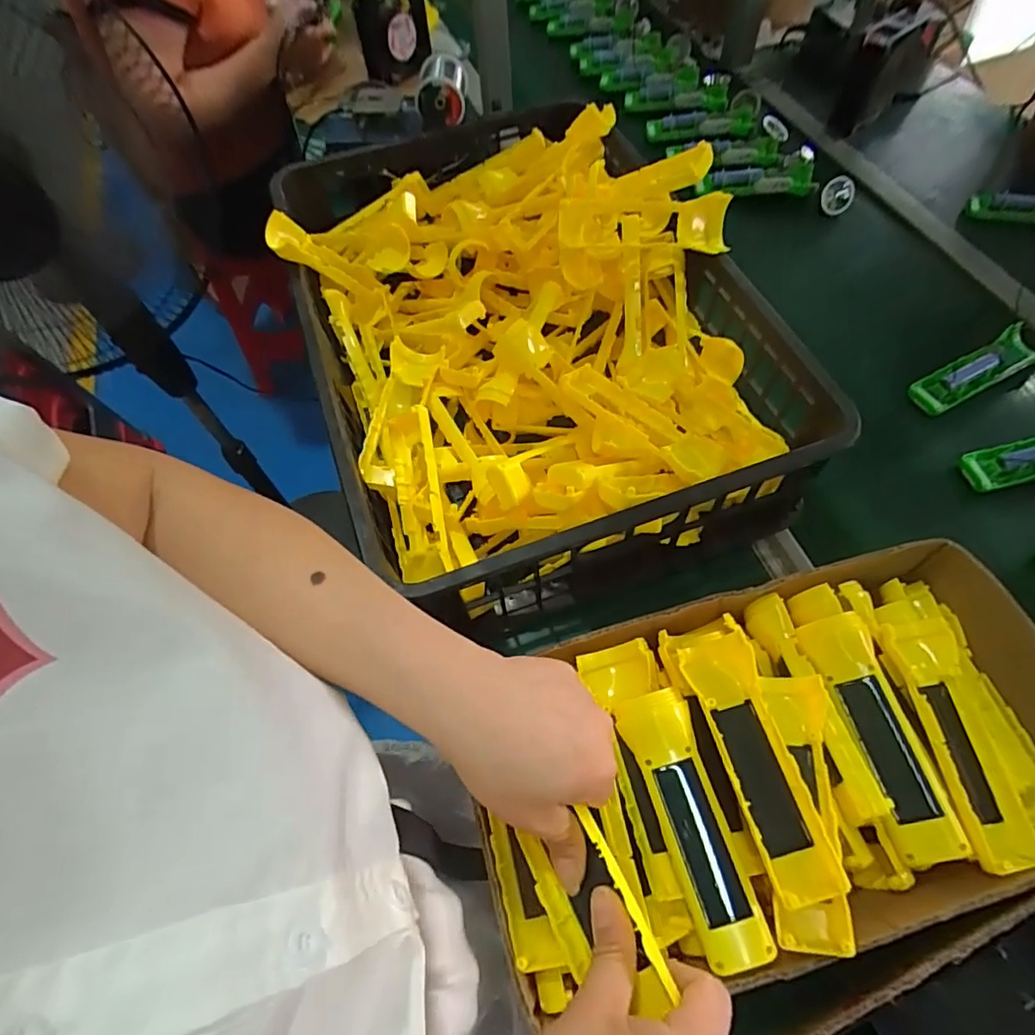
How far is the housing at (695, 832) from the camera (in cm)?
36.5
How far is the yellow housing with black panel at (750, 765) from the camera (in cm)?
38.5
